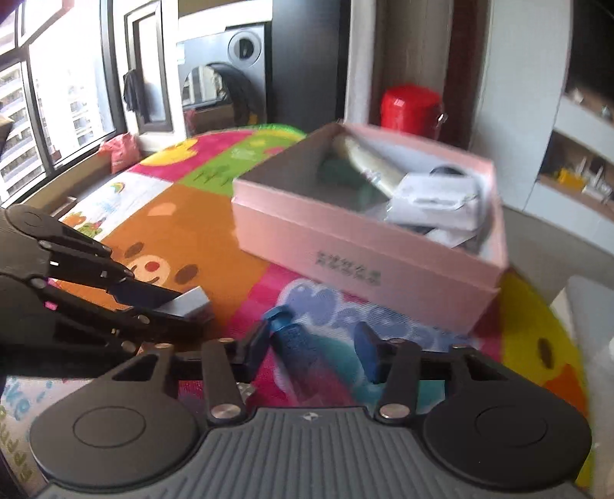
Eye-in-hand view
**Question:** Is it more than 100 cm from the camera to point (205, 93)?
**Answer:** yes

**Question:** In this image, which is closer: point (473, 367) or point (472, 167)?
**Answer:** point (473, 367)

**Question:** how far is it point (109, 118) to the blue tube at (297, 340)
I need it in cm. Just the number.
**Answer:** 246.3

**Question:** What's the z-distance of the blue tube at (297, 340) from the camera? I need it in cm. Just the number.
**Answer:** 16.1

